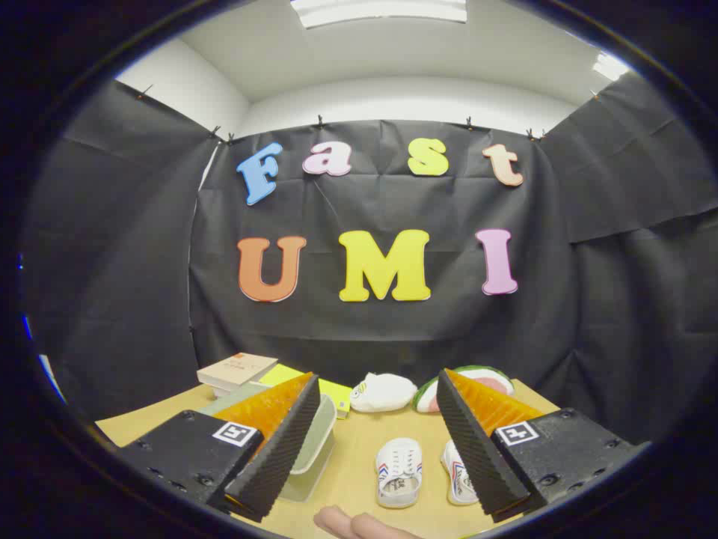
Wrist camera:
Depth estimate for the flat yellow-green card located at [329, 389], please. 61.4 cm
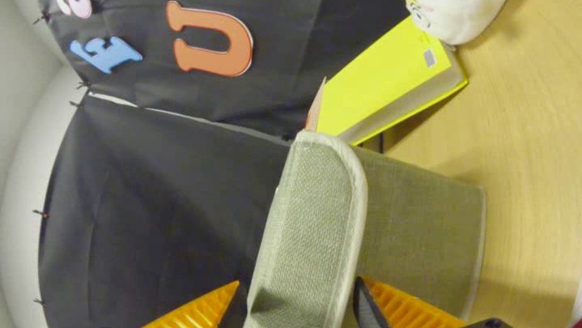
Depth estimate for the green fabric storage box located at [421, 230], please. 15.0 cm
